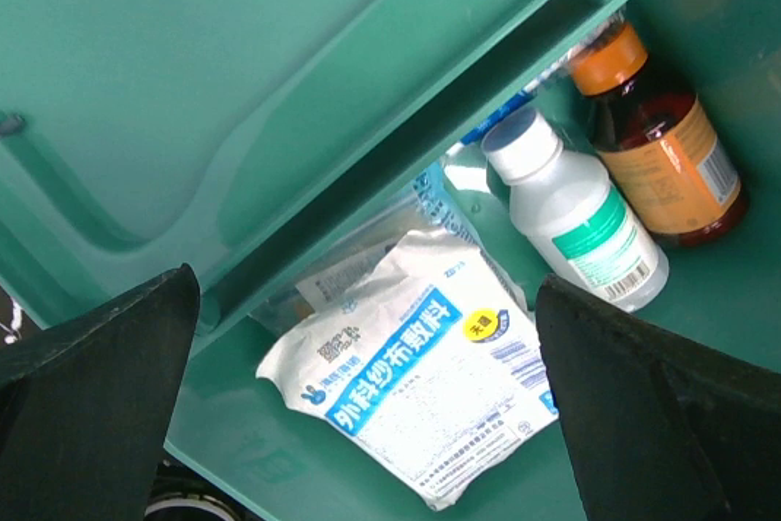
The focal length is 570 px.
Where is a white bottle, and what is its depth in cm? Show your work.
Pixel: (574, 216)
Edge pixels: (498, 126), (650, 300)
Size in pixels = √((650 - 498)² + (300 - 126)²) = 231 px
Physical size ≈ 10.4 cm
Distance from the camera = focal length × physical size / size in pixels = 570 × 10.4 / 231 = 25.7 cm
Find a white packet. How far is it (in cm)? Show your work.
Pixel: (421, 364)
Edge pixels: (348, 435), (513, 300)
Size in pixels = √((513 - 348)² + (435 - 300)²) = 213 px
Physical size ≈ 8.6 cm
Distance from the camera = focal length × physical size / size in pixels = 570 × 8.6 / 213 = 23.0 cm
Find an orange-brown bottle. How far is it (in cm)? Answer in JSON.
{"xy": [654, 137], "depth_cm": 22.3}
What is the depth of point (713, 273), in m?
0.245
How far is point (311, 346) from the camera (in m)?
0.215
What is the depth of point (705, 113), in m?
0.231
